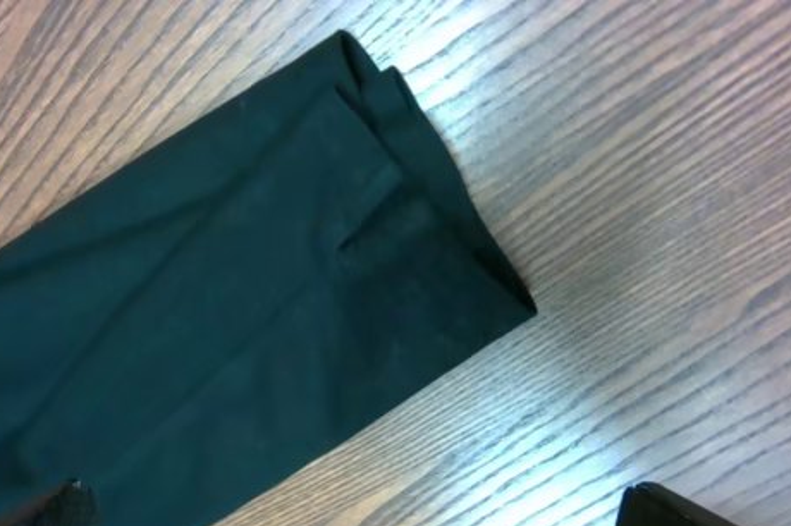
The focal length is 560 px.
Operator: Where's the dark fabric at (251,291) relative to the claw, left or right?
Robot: Left, that's it.
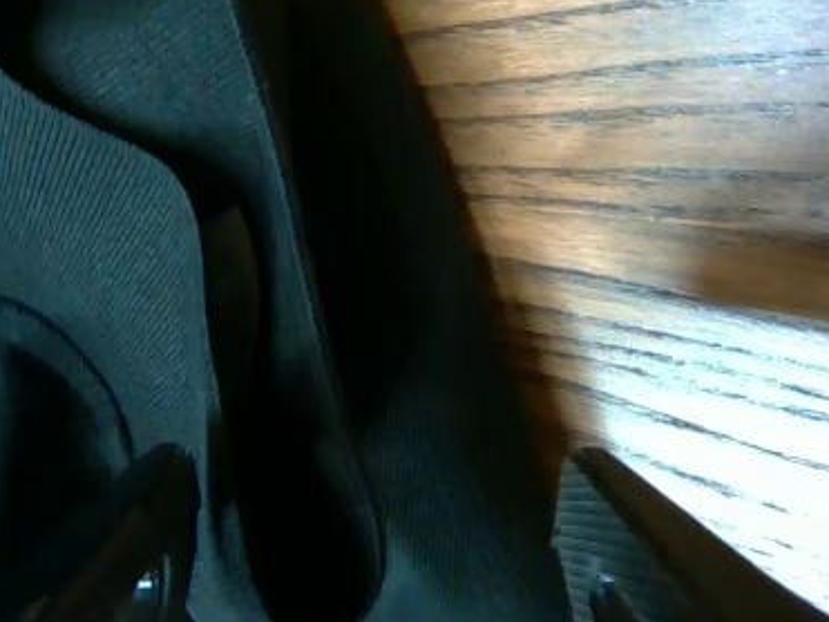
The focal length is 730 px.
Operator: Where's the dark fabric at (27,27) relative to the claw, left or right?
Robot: Left, that's it.
